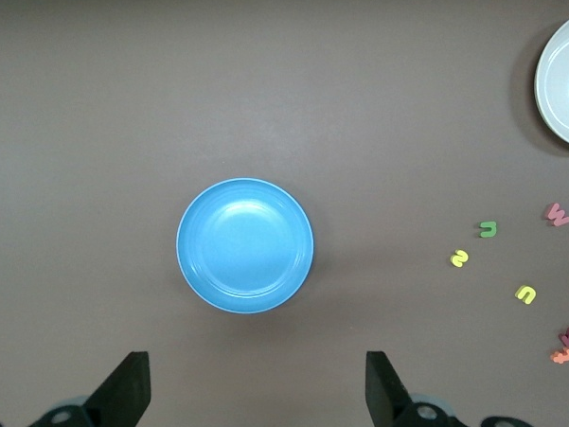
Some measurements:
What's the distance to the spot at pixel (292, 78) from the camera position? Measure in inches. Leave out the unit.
21.1
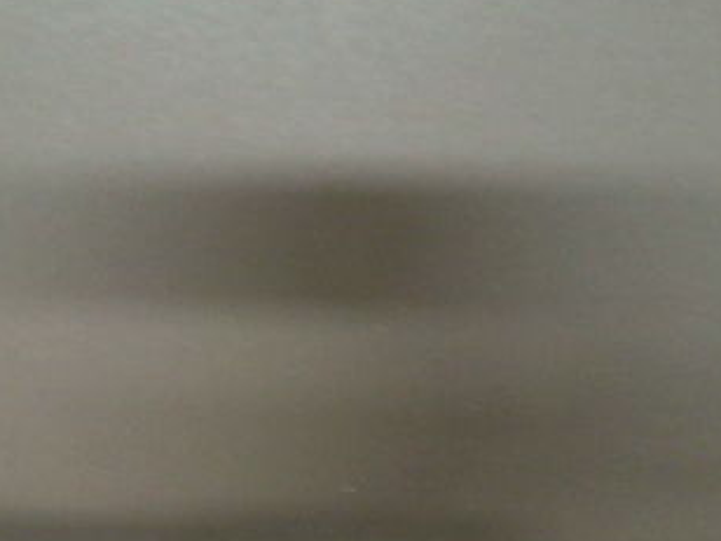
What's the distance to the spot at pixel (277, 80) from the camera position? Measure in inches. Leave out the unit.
8.2
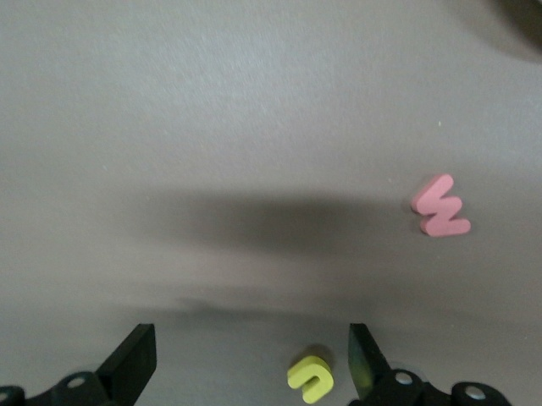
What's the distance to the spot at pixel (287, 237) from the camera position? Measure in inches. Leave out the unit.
7.4
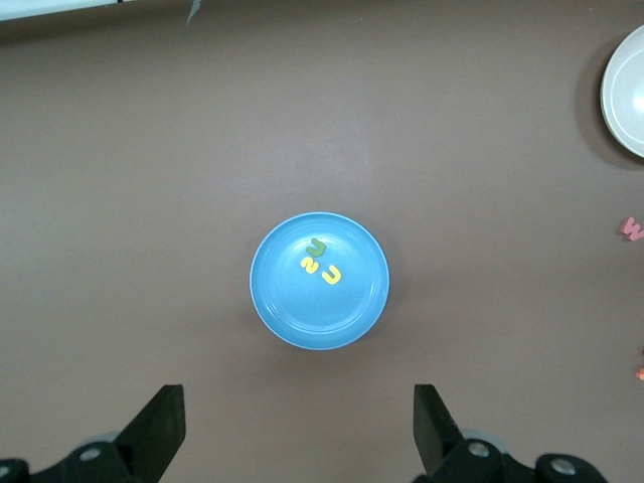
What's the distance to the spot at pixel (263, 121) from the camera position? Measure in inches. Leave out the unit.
22.1
